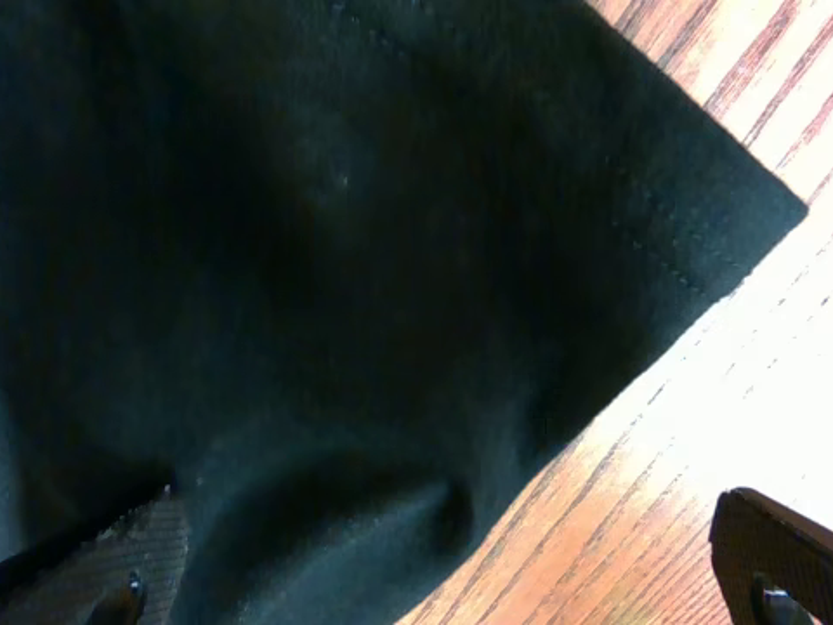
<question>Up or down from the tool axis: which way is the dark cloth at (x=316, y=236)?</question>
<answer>Move up.</answer>
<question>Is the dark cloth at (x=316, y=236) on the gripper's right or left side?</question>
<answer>Should be left.</answer>
